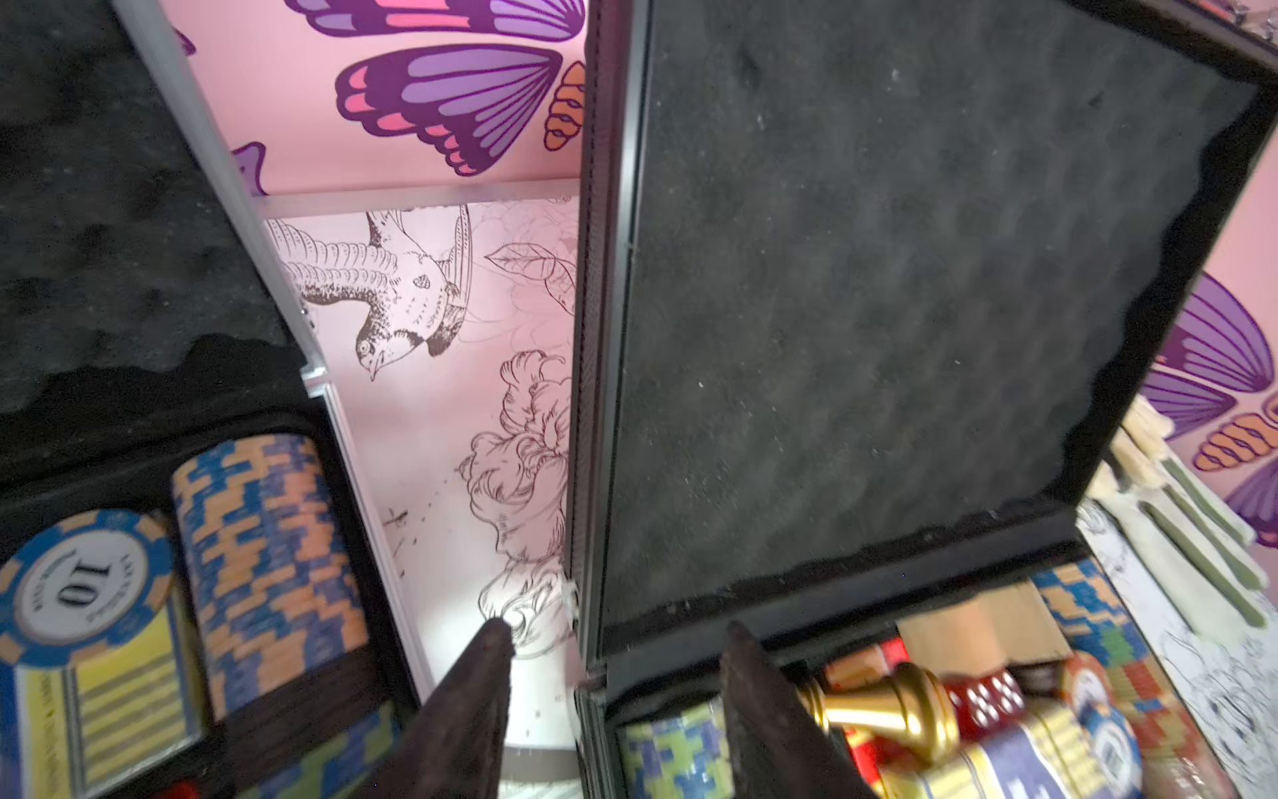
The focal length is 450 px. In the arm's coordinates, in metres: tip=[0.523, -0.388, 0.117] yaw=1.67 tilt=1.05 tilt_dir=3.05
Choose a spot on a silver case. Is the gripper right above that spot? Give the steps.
Silver case: at (104, 242)
Going straight down, the gripper lands at: (541, 662)
Offset right in the image ≈ -0.126 m
Offset up in the image ≈ 0.077 m
Image right, in the arm's axes = (cos(yaw), sin(yaw)) = (cos(1.67), sin(1.67)) = (-0.099, 0.995)
Image up, in the arm's axes = (-sin(yaw), cos(yaw)) = (-0.995, -0.099)
Move = offset right × image right + offset up × image up = -0.126 × (-0.099, 0.995) + 0.077 × (-0.995, -0.099) = (-0.064, -0.133) m
Goal = tip + move = (0.523, -0.388) + (-0.064, -0.133) = (0.459, -0.521) m
Distance to move = √((-0.064)² + (-0.133)²) = 0.148 m
Lined up (within 0.02 m)? 0.148 ≥ 0.02, so no
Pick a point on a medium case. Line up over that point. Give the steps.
Medium case: at (900, 311)
Going straight down, the gripper lands at: (541, 662)
Offset right in the image ≈ 0.091 m
Offset up in the image ≈ 0.091 m
Image right, in the arm's axes = (cos(yaw), sin(yaw)) = (cos(1.67), sin(1.67)) = (-0.099, 0.995)
Image up, in the arm's axes = (-sin(yaw), cos(yaw)) = (-0.995, -0.099)
Move = offset right × image right + offset up × image up = 0.091 × (-0.099, 0.995) + 0.091 × (-0.995, -0.099) = (-0.100, 0.082) m
Goal = tip + move = (0.523, -0.388) + (-0.100, 0.082) = (0.423, -0.306) m
Distance to move = √((-0.100)² + 0.082²) = 0.129 m
Lined up before moving (within 0.02 m)? 0.129 ≥ 0.02, so no
